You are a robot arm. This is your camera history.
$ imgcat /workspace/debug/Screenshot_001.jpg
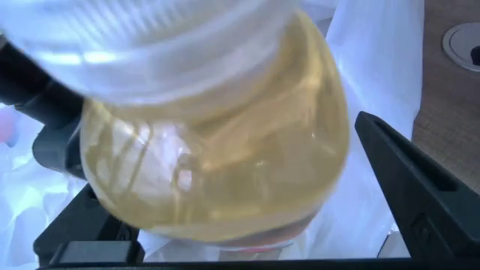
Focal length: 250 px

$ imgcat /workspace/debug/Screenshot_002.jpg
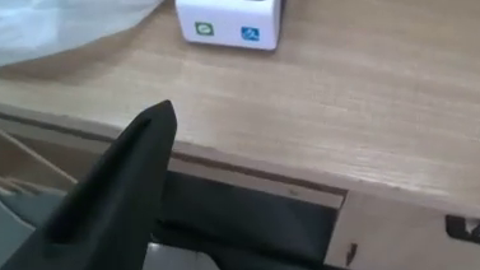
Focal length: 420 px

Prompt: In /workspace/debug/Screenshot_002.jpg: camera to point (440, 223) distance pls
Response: About 47.2 cm.

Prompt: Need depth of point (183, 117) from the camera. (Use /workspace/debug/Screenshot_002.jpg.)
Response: About 39.5 cm.

